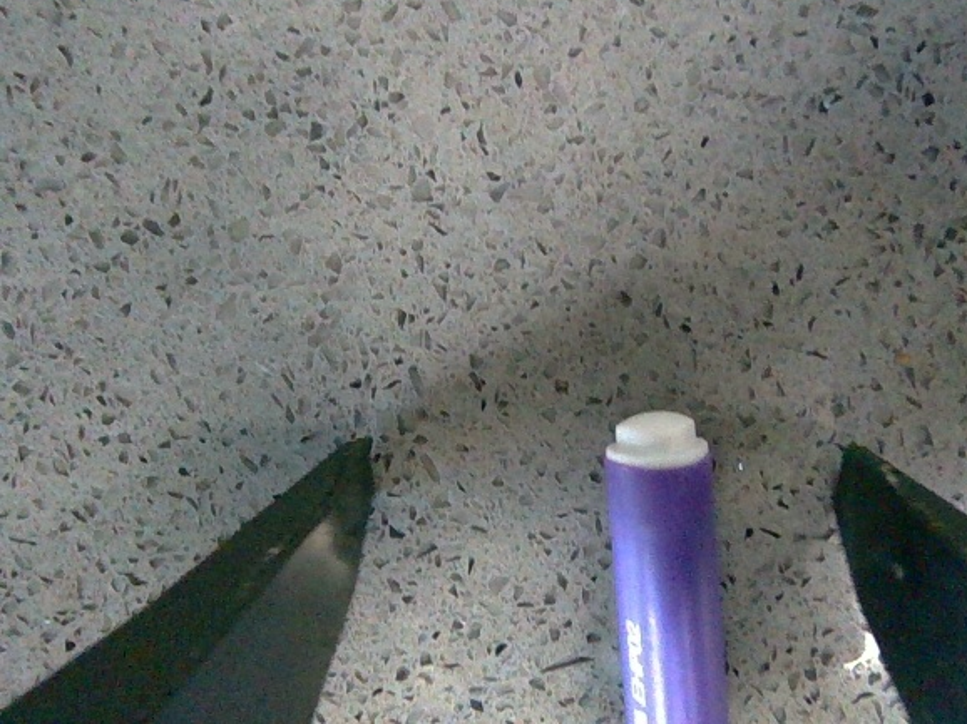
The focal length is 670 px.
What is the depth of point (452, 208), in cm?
10.3
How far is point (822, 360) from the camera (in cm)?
10.3
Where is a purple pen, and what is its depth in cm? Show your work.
Location: (660, 477)
Edge pixels: (614, 572), (719, 565)
Size in the image = √((719 − 614)² + (572 − 565)²) = 105 px
Actual size ≈ 1.5 cm
Depth = focal length × actual size / size in the image = 670 × 1.5 / 105 = 9.6 cm
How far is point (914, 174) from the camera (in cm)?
10.3
